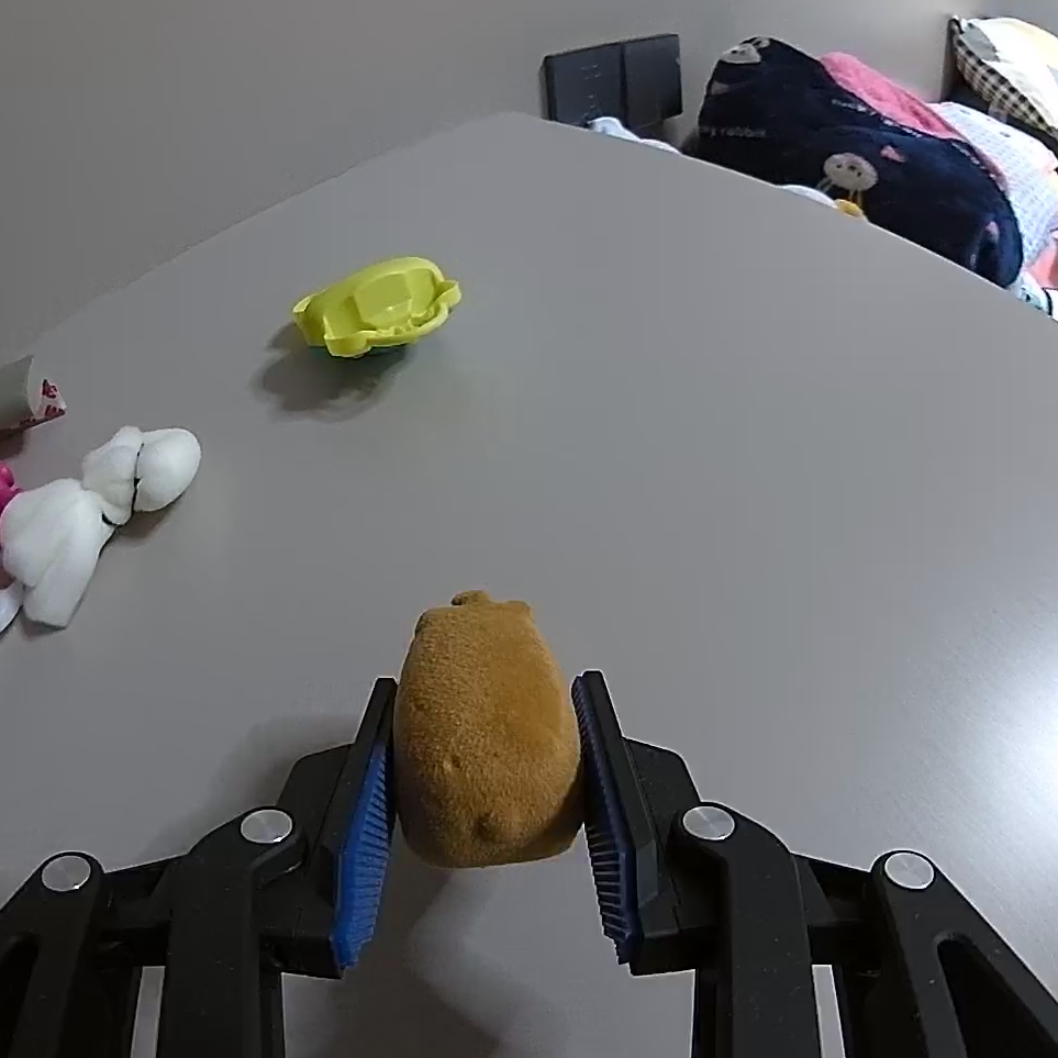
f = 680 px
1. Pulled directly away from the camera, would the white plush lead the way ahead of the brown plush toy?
yes
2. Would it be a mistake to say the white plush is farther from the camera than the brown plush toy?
no
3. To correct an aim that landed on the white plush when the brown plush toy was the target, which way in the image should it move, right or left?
right
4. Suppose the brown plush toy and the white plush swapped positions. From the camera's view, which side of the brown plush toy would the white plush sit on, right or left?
right
